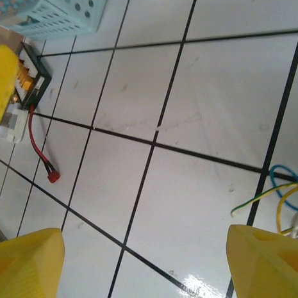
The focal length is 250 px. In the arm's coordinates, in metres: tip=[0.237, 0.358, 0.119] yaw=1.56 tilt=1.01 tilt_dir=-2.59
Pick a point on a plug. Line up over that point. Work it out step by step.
Plug: at (53, 176)
Where the gripper would land: (246, 235)
Gap right in the picture ≈ -0.228 m
Gap up in the picture ≈ 0.075 m
Picture right, in the arm's axes = (cos(yaw), sin(yaw)) = (cos(1.56), sin(1.56)) = (0.011, 1.000)
Picture up, in the arm's axes = (-sin(yaw), cos(yaw)) = (-1.000, 0.011)
Move = gap right × picture right + gap up × picture up = -0.228 × (0.011, 1.000) + 0.075 × (-1.000, 0.011) = (-0.078, -0.227) m
Goal = tip + move = (0.237, 0.358) + (-0.078, -0.227) = (0.159, 0.131) m
Length of the move = √((-0.078)² + (-0.227)²) = 0.240 m
Lined up before moving (within 0.02 m)? 0.240 ≥ 0.02, so no
